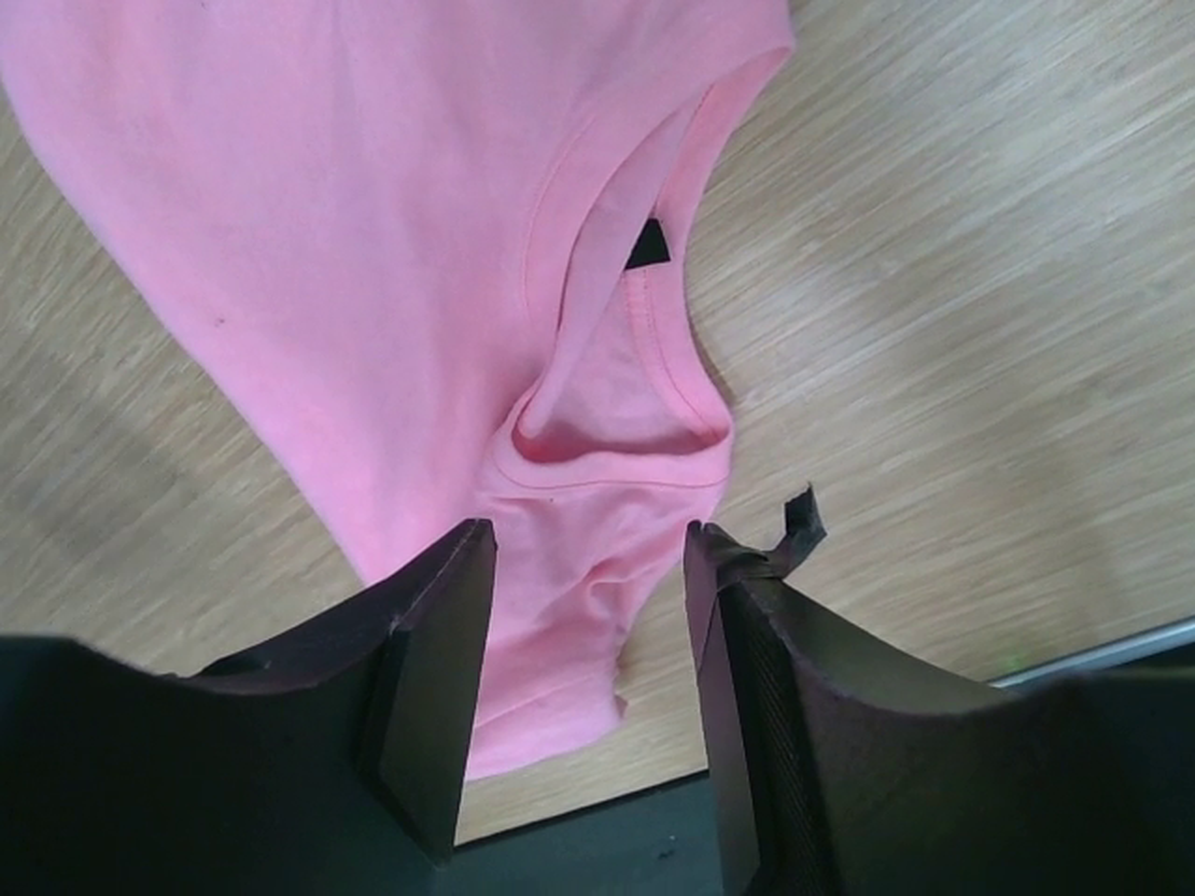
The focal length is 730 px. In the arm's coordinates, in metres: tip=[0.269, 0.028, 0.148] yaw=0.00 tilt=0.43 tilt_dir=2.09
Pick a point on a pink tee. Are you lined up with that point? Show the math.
Pink tee: at (379, 206)
Going straight down, the gripper lands at: (674, 325)
Error right in the image ≈ -0.106 m
Error up in the image ≈ 0.037 m
Image right, in the arm's axes = (cos(yaw), sin(yaw)) = (cos(0.00), sin(0.00)) = (1.000, 0.000)
Image up, in the arm's axes = (-sin(yaw), cos(yaw)) = (0.000, 1.000)
Move = error right × image right + error up × image up = -0.106 × (1.000, 0.000) + 0.037 × (0.000, 1.000) = (-0.106, 0.037) m
Goal = tip + move = (0.269, 0.028) + (-0.106, 0.037) = (0.163, 0.065) m
Length of the move = √((-0.106)² + 0.037²) = 0.112 m
Lined up (within 0.02 m)? 0.112 ≥ 0.02, so no
